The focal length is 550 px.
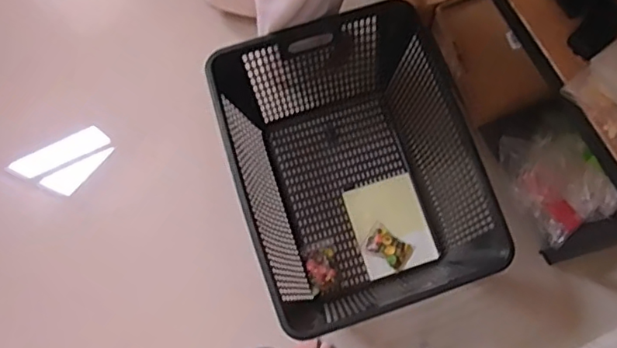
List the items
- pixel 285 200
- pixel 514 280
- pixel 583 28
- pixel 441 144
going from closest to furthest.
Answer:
1. pixel 583 28
2. pixel 441 144
3. pixel 285 200
4. pixel 514 280

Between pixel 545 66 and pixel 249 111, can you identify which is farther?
pixel 249 111

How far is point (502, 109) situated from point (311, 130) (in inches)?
18.12

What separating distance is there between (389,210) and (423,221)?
3.23 inches

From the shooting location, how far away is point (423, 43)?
1.131 meters

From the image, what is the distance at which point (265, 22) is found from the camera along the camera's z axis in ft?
3.584

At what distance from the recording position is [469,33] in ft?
3.849

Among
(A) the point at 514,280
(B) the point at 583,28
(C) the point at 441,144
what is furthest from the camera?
(A) the point at 514,280

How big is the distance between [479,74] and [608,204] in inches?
15.08

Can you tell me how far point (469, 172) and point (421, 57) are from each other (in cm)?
26.4

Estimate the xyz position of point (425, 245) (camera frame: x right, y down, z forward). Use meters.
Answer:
(0.273, 0.165, 1.270)

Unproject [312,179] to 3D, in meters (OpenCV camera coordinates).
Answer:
(0.011, 0.014, 1.356)

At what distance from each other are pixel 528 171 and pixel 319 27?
53.2 centimetres

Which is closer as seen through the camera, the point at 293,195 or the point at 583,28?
the point at 583,28

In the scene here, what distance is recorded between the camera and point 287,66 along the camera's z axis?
3.948 ft

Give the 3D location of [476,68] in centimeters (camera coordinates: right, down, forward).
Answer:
(37.0, -23.2, 119.4)

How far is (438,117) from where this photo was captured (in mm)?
1171

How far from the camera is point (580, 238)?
3.720 feet

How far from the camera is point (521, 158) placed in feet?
3.758

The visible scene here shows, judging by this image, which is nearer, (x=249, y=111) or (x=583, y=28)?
(x=583, y=28)

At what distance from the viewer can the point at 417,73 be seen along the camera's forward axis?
3.880 feet

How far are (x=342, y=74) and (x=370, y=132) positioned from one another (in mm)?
165

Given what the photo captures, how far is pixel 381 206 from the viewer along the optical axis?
4.284ft
